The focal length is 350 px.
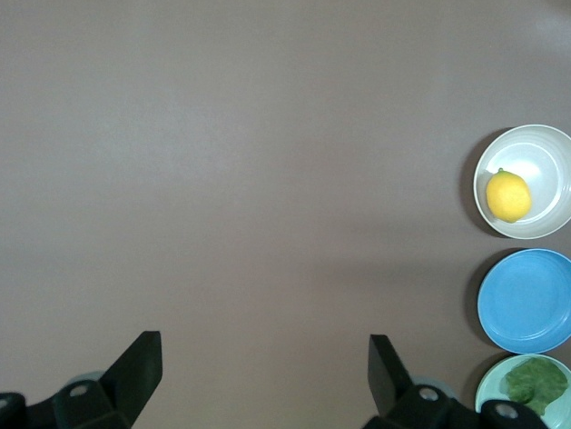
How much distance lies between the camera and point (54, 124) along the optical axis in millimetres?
609

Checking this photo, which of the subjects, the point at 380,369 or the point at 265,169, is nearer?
the point at 380,369

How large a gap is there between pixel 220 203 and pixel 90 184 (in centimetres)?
23.1

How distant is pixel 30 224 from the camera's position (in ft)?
2.056

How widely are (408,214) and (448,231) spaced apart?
8.2 centimetres

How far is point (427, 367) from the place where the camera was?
659mm

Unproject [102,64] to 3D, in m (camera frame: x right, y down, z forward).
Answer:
(-0.312, -0.256, 0.600)

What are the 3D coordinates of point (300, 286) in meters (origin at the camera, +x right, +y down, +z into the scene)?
(0.027, 0.132, 0.642)

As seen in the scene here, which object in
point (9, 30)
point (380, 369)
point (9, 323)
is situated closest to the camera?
point (380, 369)

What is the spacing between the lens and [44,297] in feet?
2.102

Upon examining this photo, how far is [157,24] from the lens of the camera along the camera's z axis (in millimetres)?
594

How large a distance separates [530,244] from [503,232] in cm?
7.7

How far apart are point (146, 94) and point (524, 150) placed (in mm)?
666

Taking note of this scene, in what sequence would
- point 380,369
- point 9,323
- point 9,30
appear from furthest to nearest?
point 9,323 > point 9,30 > point 380,369

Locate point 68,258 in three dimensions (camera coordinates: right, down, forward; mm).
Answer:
(-392, 80, 634)

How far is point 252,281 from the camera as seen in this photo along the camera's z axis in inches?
25.21

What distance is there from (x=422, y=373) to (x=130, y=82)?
0.748 m

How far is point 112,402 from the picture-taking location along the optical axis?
0.359 feet

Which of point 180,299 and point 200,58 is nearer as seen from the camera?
point 200,58

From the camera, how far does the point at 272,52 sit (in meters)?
0.600

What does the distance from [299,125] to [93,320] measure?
51.7cm

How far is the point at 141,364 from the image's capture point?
128 mm

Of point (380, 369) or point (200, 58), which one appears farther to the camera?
point (200, 58)
